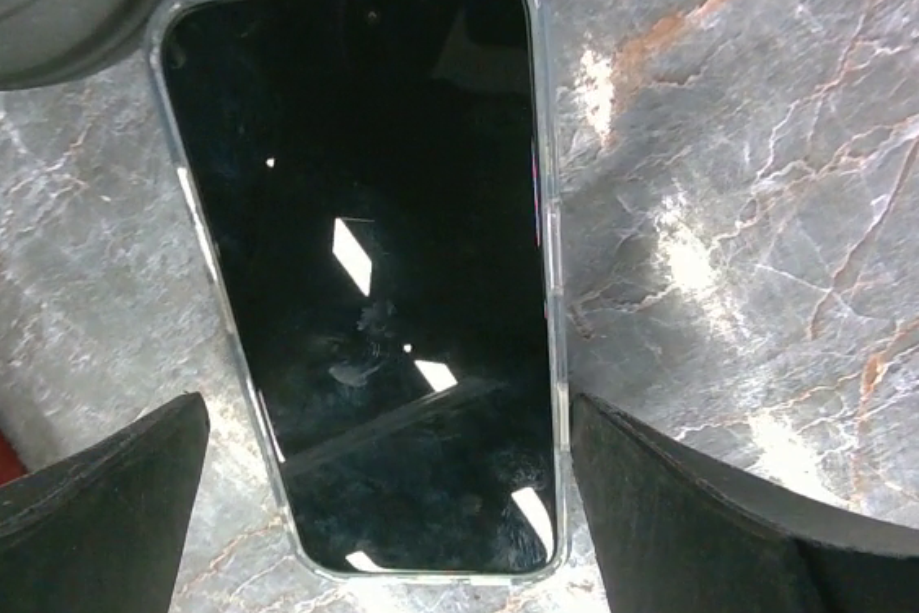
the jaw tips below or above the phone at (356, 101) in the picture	below
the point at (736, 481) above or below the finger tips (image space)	below
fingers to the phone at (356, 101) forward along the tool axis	3 cm
